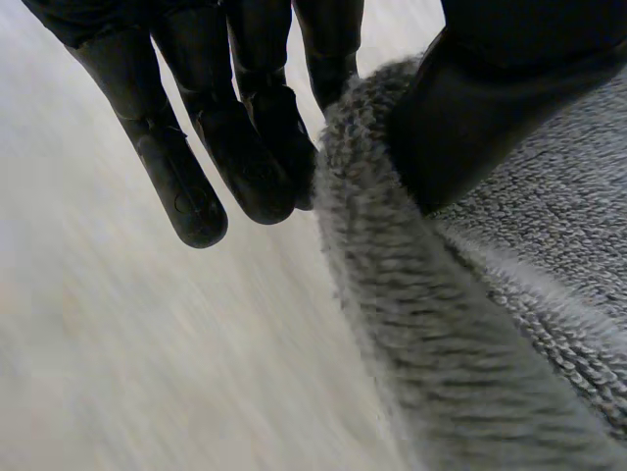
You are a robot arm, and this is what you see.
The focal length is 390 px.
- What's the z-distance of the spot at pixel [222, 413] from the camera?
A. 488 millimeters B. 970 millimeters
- A
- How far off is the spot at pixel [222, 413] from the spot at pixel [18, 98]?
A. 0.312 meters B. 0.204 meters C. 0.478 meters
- C
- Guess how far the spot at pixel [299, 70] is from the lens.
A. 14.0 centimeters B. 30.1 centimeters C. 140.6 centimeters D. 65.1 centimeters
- D
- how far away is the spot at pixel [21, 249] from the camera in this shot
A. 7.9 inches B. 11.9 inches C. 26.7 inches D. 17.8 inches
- D
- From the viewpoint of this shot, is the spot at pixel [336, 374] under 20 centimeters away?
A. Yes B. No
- B
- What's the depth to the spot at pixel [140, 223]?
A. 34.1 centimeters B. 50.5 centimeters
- B
